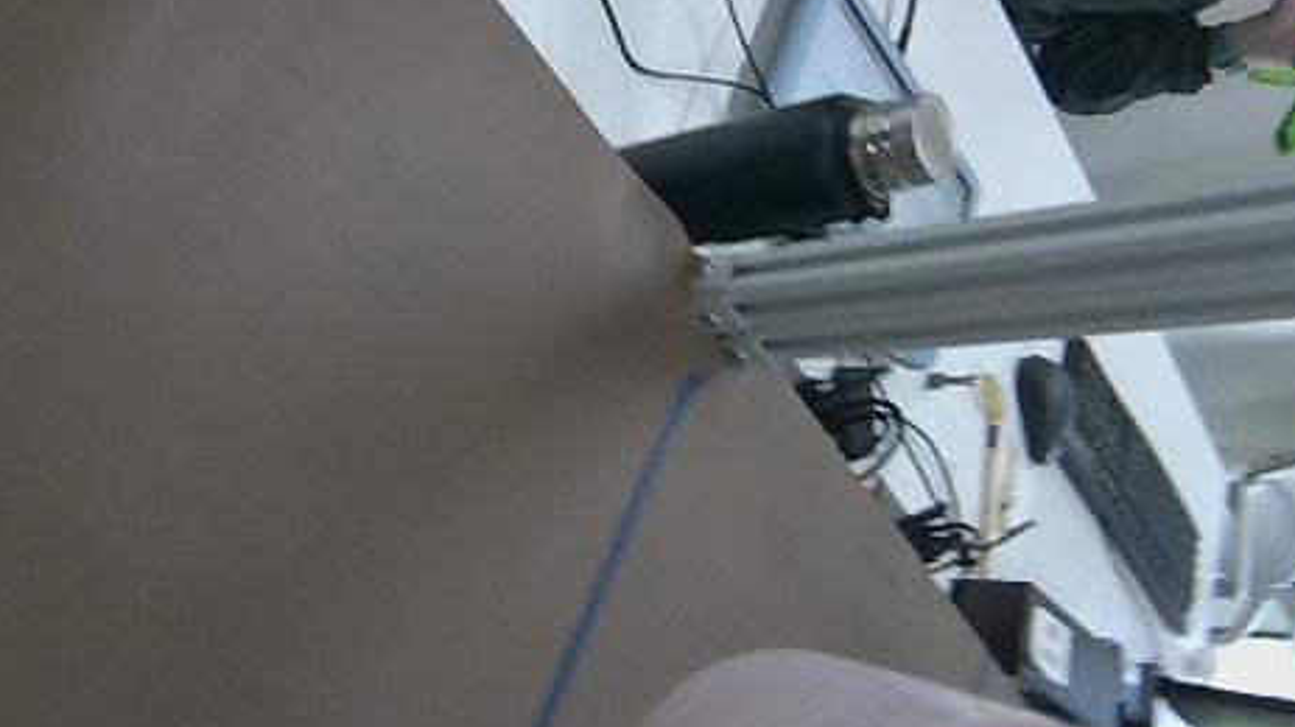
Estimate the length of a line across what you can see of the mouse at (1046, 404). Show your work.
Physical size ≈ 9.8 cm
Edge pixels: (1046, 359), (1046, 459)
Apparent size = 459 - 359 = 100 px
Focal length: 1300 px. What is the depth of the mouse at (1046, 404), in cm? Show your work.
Depth = focal length * physical size / apparent size = 1300 * 9.8 / 100 = 127.4 cm
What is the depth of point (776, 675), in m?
0.225
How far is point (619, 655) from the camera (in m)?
0.624
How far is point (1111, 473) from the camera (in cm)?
138.7
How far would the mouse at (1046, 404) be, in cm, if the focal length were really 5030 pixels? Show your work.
Depth = focal length * physical size / apparent size = 5030 * 9.8 / 100 = 492.9 cm
